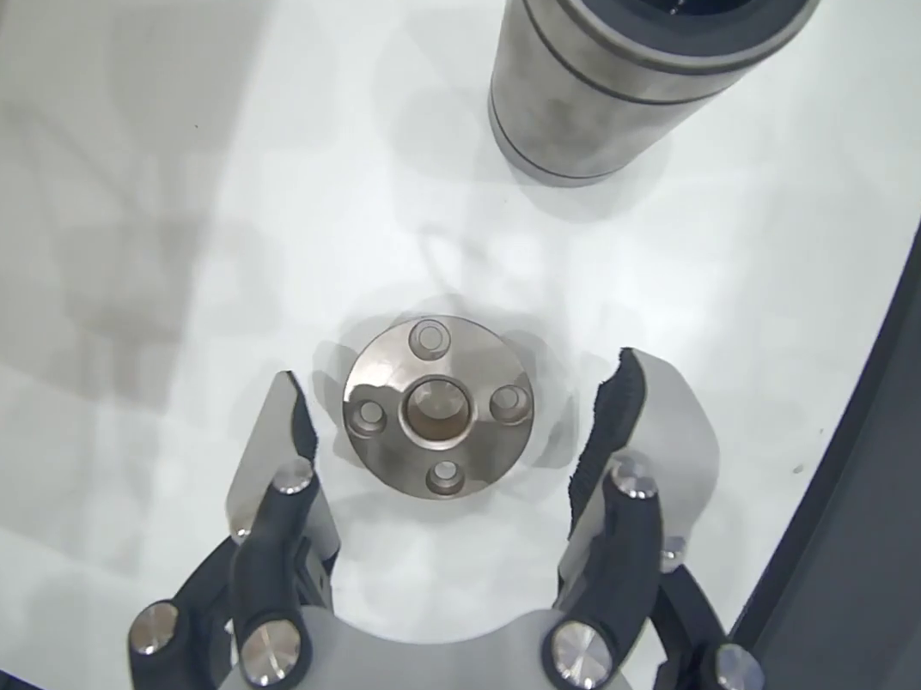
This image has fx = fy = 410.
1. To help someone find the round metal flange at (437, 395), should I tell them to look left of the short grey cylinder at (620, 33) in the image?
Yes
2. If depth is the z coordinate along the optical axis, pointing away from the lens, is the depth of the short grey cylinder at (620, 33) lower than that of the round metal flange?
Yes
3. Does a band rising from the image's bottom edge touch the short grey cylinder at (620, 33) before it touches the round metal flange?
No
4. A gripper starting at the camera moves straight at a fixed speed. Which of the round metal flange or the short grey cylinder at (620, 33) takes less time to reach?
The short grey cylinder
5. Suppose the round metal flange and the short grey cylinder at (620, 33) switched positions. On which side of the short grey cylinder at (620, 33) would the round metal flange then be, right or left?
Right
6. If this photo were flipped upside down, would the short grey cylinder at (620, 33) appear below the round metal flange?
Yes
